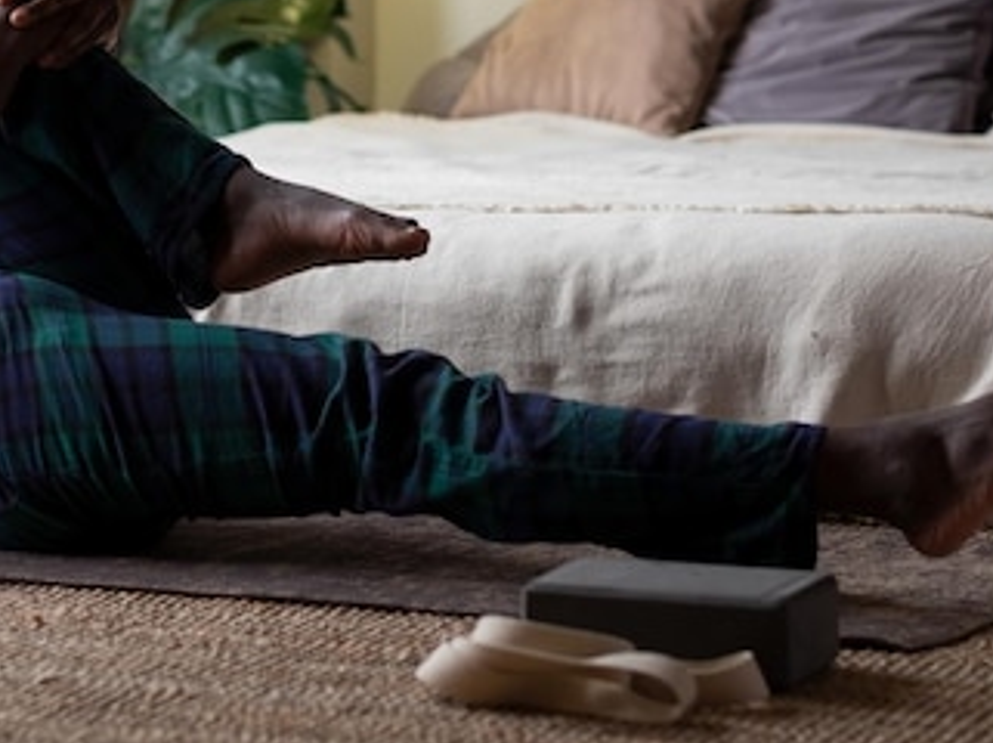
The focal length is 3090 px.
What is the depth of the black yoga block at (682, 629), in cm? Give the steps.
Edge pixels: (521, 612), (838, 633)
Physical span ≈ 23.4 cm
Apparent span = √((838 − 521)² + (633 − 612)²) = 318 px
Depth = focal length × physical span / apparent span = 3090 × 23.4 / 318 = 227.4 cm
